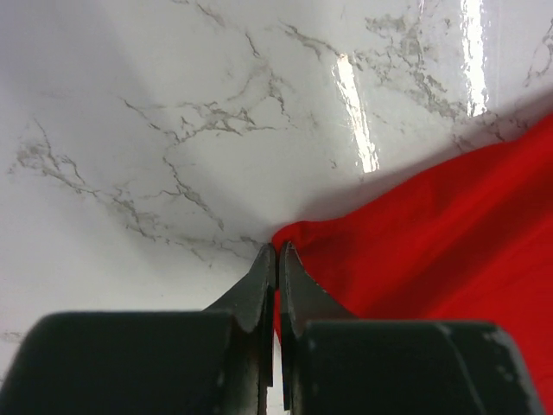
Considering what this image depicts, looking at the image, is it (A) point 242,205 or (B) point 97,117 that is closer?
(B) point 97,117

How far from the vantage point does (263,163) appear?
0.13 m

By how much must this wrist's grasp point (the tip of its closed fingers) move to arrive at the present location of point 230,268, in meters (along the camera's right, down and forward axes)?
(-0.021, 0.008, 0.003)

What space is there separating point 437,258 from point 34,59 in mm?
177

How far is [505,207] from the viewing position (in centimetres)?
15.7

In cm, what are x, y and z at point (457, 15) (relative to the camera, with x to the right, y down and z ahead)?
(6.4, -7.1, 12.2)

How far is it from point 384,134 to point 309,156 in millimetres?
33

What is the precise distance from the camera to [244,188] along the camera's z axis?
0.445ft

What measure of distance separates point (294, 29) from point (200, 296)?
11.7 centimetres

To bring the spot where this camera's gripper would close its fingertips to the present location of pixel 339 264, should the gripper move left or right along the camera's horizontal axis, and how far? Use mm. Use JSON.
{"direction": "right", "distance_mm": 28}

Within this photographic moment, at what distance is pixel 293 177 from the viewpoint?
0.14 meters

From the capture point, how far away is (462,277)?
164mm

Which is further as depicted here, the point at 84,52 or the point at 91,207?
the point at 91,207

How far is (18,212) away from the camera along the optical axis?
12.0 centimetres

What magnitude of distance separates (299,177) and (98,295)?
99 millimetres

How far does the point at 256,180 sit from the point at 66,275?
3.39 inches

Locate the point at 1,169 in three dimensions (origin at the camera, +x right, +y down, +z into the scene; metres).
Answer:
(-0.094, -0.013, 0.112)

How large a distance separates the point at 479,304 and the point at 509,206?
0.06 m

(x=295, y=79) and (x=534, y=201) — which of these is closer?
(x=295, y=79)

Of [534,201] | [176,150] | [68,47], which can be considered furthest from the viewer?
[534,201]

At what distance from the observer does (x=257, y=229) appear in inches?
5.75

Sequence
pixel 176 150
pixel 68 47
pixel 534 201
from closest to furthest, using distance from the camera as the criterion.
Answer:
pixel 68 47
pixel 176 150
pixel 534 201

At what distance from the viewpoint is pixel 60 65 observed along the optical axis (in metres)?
0.10

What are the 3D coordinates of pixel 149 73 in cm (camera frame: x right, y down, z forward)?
(-4.3, -4.4, 10.9)

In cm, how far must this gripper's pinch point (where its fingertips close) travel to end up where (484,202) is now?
9.7

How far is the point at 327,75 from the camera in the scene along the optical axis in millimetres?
122

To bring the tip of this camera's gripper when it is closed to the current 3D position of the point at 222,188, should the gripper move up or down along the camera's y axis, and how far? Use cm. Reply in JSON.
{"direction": "up", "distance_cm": 2.6}
